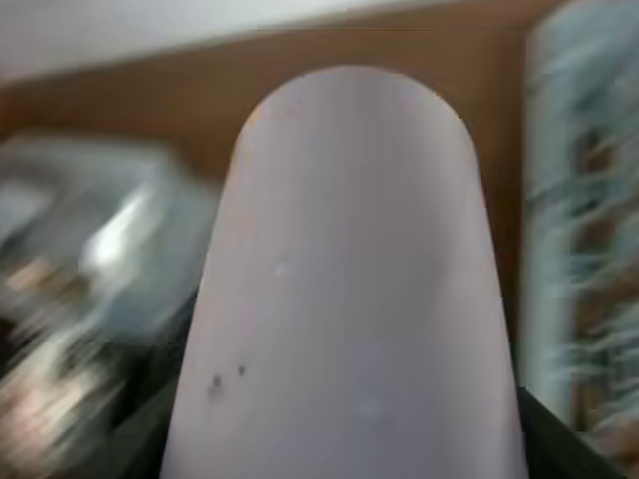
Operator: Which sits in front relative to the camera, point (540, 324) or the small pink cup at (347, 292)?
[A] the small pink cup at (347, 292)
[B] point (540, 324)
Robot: [A]
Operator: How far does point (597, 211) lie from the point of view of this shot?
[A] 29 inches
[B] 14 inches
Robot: [B]
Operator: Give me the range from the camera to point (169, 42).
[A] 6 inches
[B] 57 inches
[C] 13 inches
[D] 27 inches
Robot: [D]
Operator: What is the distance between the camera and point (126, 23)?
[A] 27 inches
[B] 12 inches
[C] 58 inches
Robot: [A]
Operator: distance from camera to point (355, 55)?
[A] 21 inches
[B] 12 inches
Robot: [A]
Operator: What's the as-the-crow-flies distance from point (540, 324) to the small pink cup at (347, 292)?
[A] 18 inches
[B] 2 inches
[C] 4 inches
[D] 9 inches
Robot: [D]
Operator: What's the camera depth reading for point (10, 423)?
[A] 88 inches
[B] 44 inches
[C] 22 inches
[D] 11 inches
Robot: [C]
